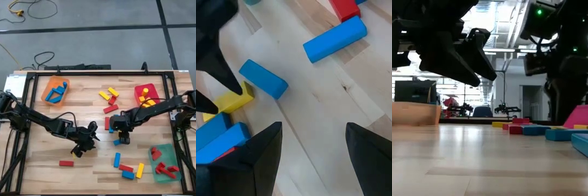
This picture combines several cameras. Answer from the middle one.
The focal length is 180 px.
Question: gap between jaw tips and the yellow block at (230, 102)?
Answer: 16.2 centimeters

